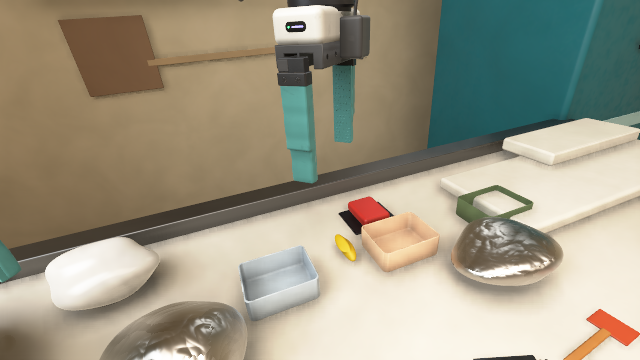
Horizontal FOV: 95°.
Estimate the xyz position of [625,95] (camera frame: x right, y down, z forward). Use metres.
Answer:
(1.266, -0.350, 1.215)

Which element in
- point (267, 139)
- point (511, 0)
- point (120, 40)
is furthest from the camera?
point (267, 139)

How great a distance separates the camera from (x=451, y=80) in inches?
63.04

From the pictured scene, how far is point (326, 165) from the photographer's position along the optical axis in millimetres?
2533

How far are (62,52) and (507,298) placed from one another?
2259 millimetres

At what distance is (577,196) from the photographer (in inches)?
27.29

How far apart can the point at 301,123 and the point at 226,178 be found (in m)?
2.112

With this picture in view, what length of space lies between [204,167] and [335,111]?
1.980 metres

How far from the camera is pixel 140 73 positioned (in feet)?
5.778

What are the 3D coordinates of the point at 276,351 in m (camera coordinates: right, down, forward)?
(-0.067, 0.262, 0.449)

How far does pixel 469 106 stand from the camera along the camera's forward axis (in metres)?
1.529

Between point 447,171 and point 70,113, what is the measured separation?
208.7 cm

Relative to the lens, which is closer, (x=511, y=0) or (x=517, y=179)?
(x=517, y=179)

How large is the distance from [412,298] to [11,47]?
2.244 metres

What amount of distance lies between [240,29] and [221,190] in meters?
1.150

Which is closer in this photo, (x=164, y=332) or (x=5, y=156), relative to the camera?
(x=164, y=332)

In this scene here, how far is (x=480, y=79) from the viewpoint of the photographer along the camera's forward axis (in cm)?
143.1

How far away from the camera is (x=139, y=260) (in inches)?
21.10

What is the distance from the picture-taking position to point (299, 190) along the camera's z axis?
0.800 meters

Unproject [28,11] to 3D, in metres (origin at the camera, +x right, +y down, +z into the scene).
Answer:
(-1.498, -0.866, 1.507)

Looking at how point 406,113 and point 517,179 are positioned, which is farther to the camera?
point 406,113

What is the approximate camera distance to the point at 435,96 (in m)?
1.742

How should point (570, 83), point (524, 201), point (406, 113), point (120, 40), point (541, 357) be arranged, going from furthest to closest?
point (406, 113)
point (120, 40)
point (570, 83)
point (524, 201)
point (541, 357)
